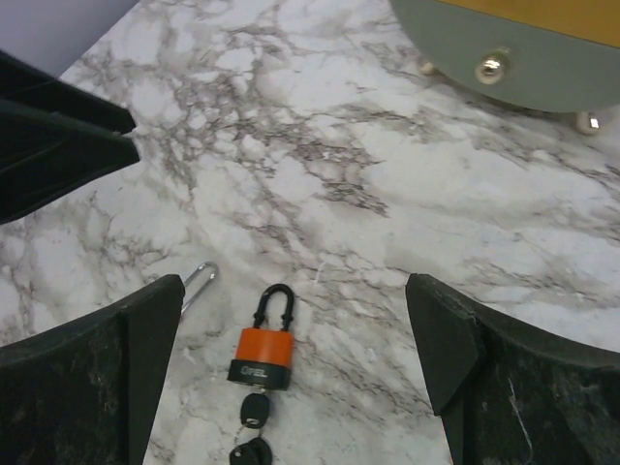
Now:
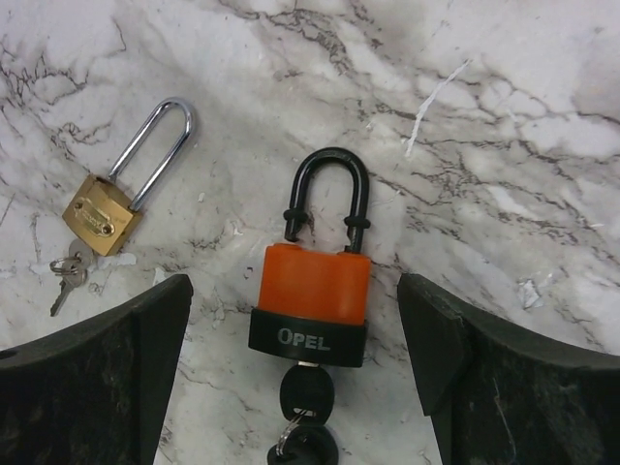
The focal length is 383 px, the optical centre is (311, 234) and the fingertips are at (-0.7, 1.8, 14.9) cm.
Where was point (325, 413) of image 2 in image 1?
[263, 421]
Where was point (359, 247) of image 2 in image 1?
[287, 329]
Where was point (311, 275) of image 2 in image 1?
[261, 340]
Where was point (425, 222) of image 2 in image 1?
[321, 319]
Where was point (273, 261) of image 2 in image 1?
[244, 334]
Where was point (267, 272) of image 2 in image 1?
[241, 340]
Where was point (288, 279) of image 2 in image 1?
[251, 342]
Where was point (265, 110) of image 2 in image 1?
[250, 267]
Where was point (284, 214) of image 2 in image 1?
[254, 315]
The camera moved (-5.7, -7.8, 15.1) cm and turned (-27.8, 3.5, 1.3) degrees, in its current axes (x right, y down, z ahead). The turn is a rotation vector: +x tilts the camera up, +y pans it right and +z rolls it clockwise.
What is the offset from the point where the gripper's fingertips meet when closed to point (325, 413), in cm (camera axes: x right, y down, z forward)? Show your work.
Match in image 1: (263, 421)
Lens distortion: small
Corrected for the turn = (263, 421) rotated by (27.8, -3.5, -1.3) degrees = (247, 224)
Disparity in y = 224 - 413 = -189 px
Pixels from centre = 224 - 234 = -10 px
Depth = (focal length * move down - pixels from centre * move ahead) / disparity = (383 * (-7.8) - (-10) * 15.1) / (-189) = (-2987.4 - (-151)) / (-189) = -2836.4 / (-189) = 15.0 cm
Right of the camera = (x - centre x) * depth / focal length = (325 - 311) * 15.0 / 383 = 0.5 cm
Down from the camera = (y - centre y) * depth / focal length = (413 - 234) * 15.0 / 383 = 7.0 cm
Offset = (right, down, depth) - fingertips = (0.5, 7.0, 15.0) - (-0.7, 1.8, 14.9) = (1.2, 5.2, 0.1) cm
Between the fingers? no
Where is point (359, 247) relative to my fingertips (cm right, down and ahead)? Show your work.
Match in image 1: (287, 329)
Lens distortion: small
Corrected for the turn = (287, 329) rotated by (27.8, -3.5, -1.3) degrees = (263, 140)
Disparity in y = 140 - 247 = -107 px
Pixels from centre = 140 - 234 = -94 px
Depth = (focal length * move down - pixels from centre * move ahead) / disparity = (383 * (-7.8) - (-94) * 15.1) / (-107) = (-2987.4 - (-1419.4)) / (-107) = -1568 / (-107) = 14.7 cm
Right of the camera = (x - centre x) * depth / focal length = (359 - 311) * 14.7 / 383 = 1.8 cm
Down from the camera = (y - centre y) * depth / focal length = (247 - 234) * 14.7 / 383 = 0.5 cm
Offset = (right, down, depth) - fingertips = (1.8, 0.5, 14.7) - (-0.7, 1.8, 14.9) = (2.5, -1.3, -0.2) cm
Between the fingers? maybe
